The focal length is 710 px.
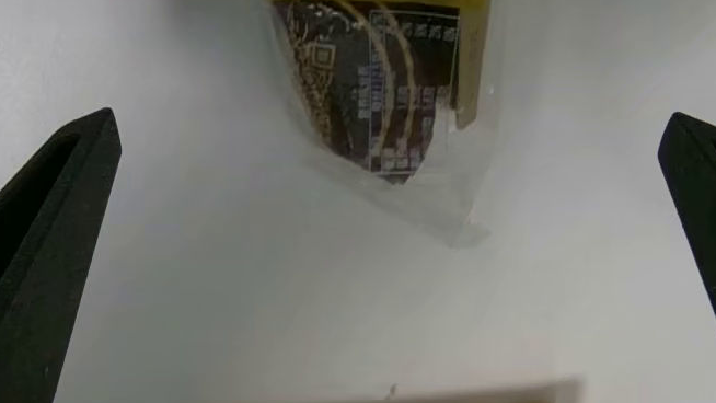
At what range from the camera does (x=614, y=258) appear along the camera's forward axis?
0.203m

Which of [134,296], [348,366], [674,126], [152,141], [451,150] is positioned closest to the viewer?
[674,126]

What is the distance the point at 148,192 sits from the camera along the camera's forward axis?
0.167 meters

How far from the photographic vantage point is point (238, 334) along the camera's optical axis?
19.2 centimetres

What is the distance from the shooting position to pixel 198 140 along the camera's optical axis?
16.3cm

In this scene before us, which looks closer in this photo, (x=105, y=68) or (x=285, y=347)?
(x=105, y=68)

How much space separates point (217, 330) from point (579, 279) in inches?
4.01

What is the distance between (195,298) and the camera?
7.27 inches

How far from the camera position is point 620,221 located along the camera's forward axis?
19.7 centimetres

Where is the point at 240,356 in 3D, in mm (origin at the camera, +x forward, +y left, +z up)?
(196, 33, -42)

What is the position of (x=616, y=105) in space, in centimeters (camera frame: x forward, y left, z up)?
(17.9, -6.4, 2.4)

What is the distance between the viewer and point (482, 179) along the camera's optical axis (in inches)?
7.17

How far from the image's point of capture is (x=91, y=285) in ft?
0.583

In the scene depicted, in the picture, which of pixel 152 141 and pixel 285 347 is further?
pixel 285 347

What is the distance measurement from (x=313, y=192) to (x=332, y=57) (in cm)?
5.6

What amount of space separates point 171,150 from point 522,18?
0.087m

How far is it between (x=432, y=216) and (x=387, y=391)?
0.194ft

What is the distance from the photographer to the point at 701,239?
0.106 meters

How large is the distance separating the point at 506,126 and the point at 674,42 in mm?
45

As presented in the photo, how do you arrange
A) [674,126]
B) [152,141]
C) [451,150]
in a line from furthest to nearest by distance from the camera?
[152,141] → [451,150] → [674,126]

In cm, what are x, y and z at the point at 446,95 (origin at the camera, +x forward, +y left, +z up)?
(12.9, -1.6, 1.9)

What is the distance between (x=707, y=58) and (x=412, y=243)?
8.7 centimetres

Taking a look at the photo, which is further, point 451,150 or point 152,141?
point 152,141
